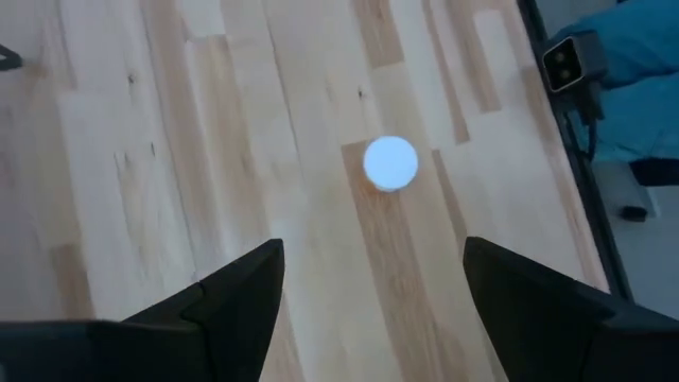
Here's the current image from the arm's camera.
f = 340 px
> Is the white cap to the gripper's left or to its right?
Right
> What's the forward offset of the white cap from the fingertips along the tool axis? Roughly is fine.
0.18 m
